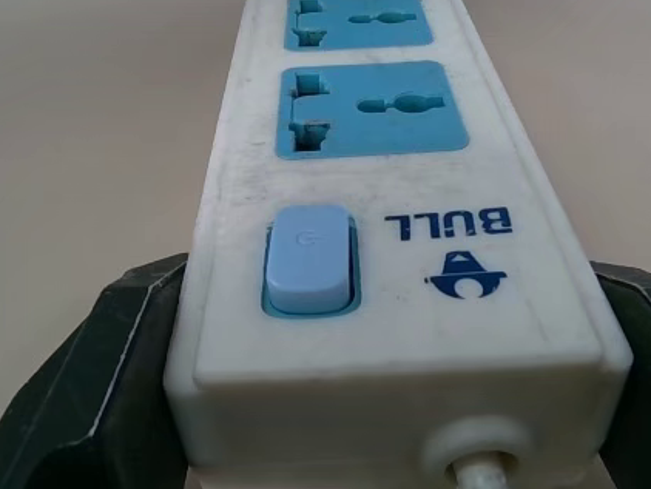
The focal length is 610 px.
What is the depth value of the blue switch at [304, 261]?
About 7.7 centimetres from the camera.
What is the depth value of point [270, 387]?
About 6.9 centimetres from the camera.
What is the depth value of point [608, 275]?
About 7.9 centimetres from the camera.
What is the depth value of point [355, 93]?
About 11.4 centimetres from the camera.
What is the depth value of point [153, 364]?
About 7.0 centimetres from the camera.
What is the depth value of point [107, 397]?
About 6.1 centimetres from the camera.
